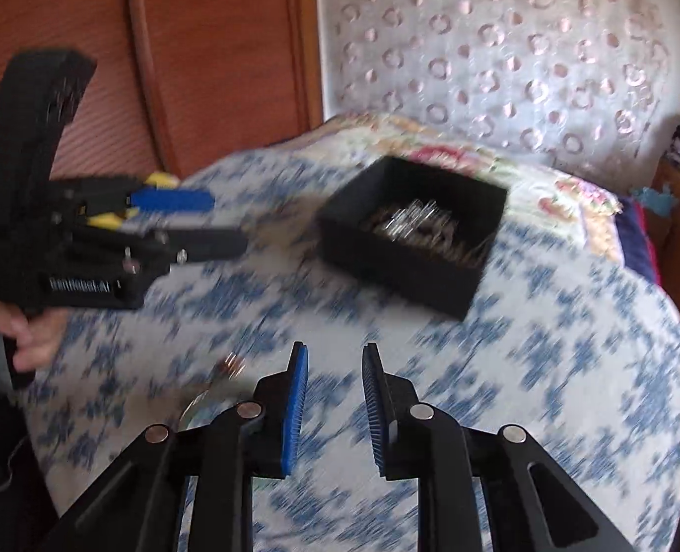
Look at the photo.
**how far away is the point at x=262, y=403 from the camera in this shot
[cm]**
7.8

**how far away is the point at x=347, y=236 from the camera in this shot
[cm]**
22.0

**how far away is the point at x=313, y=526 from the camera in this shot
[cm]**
12.2

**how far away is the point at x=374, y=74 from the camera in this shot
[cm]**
181.7

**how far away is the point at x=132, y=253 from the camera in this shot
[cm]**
10.0

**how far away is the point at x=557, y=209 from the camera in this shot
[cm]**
83.6

